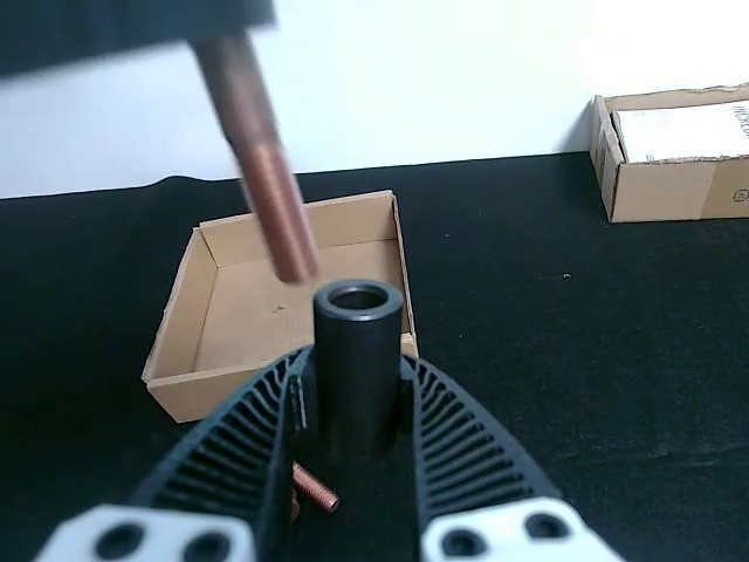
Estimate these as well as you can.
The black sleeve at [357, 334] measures 18 millimetres across.
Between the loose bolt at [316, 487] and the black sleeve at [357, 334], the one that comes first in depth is the black sleeve.
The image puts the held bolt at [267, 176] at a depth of 92 millimetres.
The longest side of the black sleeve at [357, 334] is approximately 40 millimetres.
